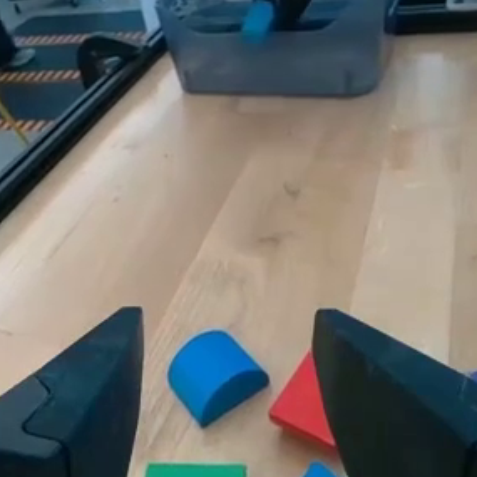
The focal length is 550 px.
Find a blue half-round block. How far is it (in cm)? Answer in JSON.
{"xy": [216, 377], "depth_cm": 23.4}
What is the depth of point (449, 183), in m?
0.335
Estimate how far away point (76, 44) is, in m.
3.353
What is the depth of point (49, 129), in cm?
45.9
